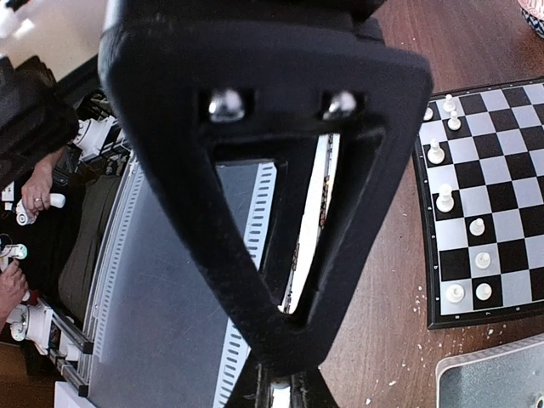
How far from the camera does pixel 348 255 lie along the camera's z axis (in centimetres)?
6.1

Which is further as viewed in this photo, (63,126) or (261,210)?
(261,210)

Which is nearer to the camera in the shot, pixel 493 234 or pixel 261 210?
pixel 493 234

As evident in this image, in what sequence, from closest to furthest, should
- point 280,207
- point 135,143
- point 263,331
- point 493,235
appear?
point 135,143 → point 263,331 → point 280,207 → point 493,235

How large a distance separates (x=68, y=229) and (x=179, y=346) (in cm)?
57.3

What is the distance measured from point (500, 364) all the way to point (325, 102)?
301mm

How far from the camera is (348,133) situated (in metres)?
0.061

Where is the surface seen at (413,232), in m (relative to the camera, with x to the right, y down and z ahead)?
(0.150, 0.033, 0.290)

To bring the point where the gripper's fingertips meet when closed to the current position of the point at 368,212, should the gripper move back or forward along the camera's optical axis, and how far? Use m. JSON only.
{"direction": "back", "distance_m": 0.033}

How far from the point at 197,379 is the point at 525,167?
1.619 ft

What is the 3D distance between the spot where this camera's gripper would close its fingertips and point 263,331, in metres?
0.040

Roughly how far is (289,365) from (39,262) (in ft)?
2.859

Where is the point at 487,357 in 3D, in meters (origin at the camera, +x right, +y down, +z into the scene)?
(0.173, 0.127, 0.168)

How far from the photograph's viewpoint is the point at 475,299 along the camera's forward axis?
217 mm

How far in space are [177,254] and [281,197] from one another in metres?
0.404

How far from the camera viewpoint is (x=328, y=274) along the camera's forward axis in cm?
6.2

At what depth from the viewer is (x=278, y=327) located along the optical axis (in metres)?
0.062

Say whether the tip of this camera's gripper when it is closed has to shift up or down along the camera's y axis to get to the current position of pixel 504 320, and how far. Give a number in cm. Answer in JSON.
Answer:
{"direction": "down", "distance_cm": 5.7}

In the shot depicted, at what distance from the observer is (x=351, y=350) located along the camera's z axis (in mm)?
275

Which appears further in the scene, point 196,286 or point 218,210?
point 196,286

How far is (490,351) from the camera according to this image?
0.609ft

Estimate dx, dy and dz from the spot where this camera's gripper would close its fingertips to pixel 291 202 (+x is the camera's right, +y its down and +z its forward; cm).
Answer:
(0.4, -5.4, 0.8)

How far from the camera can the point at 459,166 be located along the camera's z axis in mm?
271

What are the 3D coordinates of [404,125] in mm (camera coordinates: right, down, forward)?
(26, -16, 55)

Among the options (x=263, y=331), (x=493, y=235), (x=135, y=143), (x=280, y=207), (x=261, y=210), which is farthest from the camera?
(x=261, y=210)

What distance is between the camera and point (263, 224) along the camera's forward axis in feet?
1.288

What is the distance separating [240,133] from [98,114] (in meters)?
3.072
